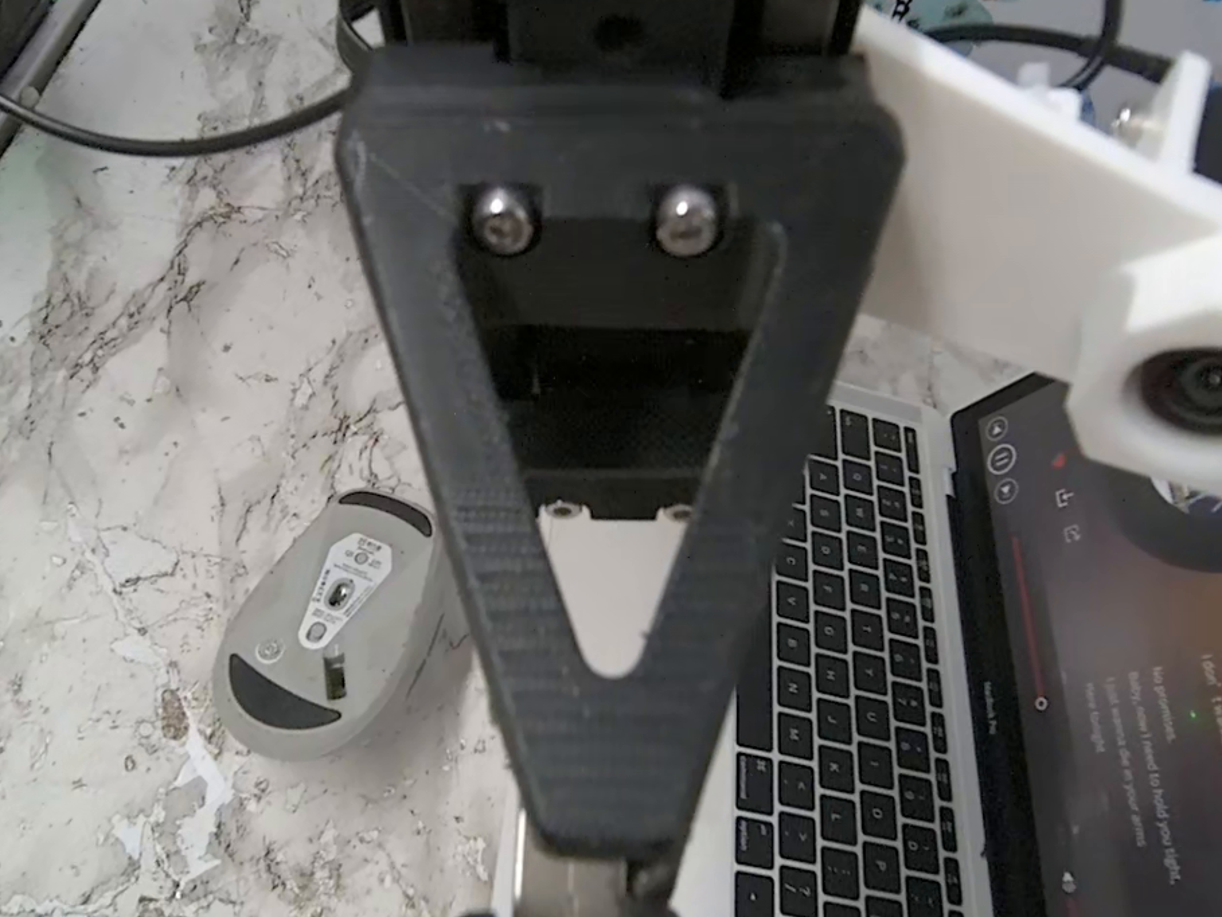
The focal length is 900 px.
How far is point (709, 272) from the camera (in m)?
0.10
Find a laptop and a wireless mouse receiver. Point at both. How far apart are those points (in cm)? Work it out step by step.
Laptop: at (1221, 836), depth ≈ 31.5 cm
Wireless mouse receiver: at (342, 617), depth ≈ 32.0 cm
Offset across the image ≈ 31.5 cm
Depth offset = 32.0 - 31.5 = 0.5 cm
Distance = √(offset across the image² + depth offset²) = √(31.5² + 0.5²) = 31.5 cm
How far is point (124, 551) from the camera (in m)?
0.35
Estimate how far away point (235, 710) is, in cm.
29.8
